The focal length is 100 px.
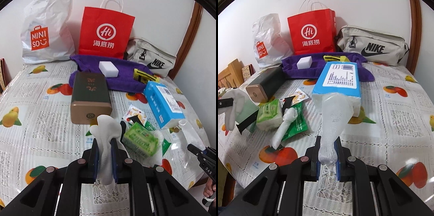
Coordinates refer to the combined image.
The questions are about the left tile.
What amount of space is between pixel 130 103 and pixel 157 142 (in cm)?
15.3

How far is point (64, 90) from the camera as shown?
0.275m

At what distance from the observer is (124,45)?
0.429 m

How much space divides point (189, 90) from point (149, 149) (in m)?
0.702

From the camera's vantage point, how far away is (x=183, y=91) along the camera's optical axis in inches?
24.88

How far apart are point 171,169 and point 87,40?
56.6 cm

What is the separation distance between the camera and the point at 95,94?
20.2 cm

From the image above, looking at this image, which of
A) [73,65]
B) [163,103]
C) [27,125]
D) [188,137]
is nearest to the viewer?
[27,125]

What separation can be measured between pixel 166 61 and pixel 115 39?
0.338 m

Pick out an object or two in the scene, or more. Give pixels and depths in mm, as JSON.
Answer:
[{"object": "white glove", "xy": [106, 133], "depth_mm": 109}, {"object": "dark tin", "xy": [90, 95], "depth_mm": 198}, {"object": "white block", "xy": [108, 69], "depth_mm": 345}, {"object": "white bag", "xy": [44, 38], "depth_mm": 263}, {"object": "grey pouch", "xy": [152, 58], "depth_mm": 473}, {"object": "red bag", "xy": [106, 33], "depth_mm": 371}]

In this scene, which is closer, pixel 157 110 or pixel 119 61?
pixel 157 110

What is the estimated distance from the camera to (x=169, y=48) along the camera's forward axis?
565 mm

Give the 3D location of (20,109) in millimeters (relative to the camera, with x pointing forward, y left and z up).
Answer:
(194, 227, 0)

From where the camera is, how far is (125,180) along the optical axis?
0.059m

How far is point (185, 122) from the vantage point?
21.4 centimetres

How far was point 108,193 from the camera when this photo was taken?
0.435 feet

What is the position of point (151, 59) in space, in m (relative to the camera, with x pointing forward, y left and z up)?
(0.476, -0.236, 0.267)

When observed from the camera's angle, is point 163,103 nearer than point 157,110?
Yes
